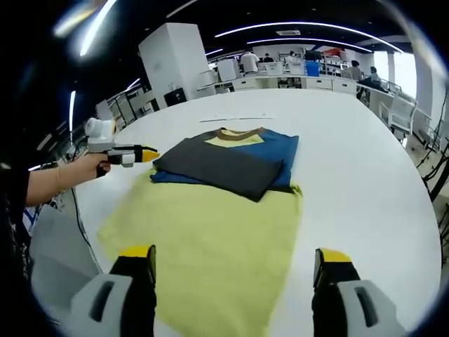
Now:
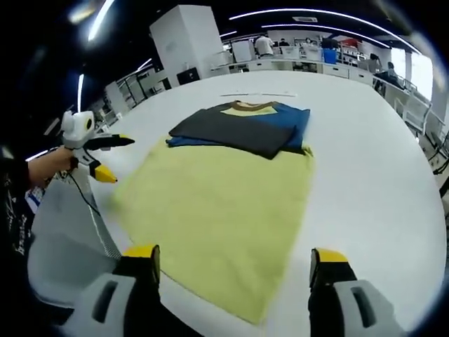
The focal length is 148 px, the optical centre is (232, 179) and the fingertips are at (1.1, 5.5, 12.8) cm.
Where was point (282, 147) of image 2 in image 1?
[269, 187]
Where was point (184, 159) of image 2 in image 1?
[168, 199]
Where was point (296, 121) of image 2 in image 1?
[284, 153]
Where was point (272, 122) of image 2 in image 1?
[258, 155]
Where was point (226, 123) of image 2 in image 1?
[211, 157]
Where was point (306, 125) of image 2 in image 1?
[295, 156]
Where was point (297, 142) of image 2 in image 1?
[285, 180]
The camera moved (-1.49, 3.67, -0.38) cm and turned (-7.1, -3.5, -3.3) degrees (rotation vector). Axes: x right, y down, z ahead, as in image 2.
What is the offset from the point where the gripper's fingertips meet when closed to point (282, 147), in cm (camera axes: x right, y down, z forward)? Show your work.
Match in image 1: (269, 187)
Lens distortion: too large to triangulate
Depth by eye ≈ 22.6 cm
Right of the camera ≈ 8.1 cm
Down from the camera ≈ -5.1 cm
Offset = (right, down, depth) − fingertips = (8.1, -5.1, 22.6) − (1.1, 5.5, 12.8) = (7.0, -10.6, 9.8) cm
Between the fingers? no
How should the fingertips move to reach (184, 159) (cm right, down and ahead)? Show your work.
Match in image 1: (168, 199)
Lens distortion: too large to triangulate
Depth by eye ≈ 27.0 cm
Right of the camera ≈ -9.1 cm
Down from the camera ≈ -3.8 cm
Offset = (right, down, depth) − fingertips = (-9.1, -3.8, 27.0) − (1.1, 5.5, 12.8) = (-10.2, -9.3, 14.2) cm
Between the fingers? no
